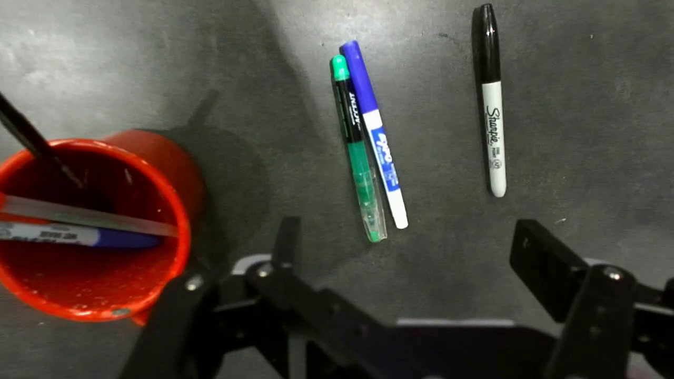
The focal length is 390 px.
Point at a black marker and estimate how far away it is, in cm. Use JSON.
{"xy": [492, 99], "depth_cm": 26.5}
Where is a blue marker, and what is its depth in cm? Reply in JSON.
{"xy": [349, 49], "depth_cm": 24.6}
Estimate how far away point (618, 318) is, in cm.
8.8
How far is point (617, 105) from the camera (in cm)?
29.5
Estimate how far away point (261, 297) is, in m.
0.104
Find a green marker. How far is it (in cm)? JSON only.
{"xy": [345, 93], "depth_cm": 25.2}
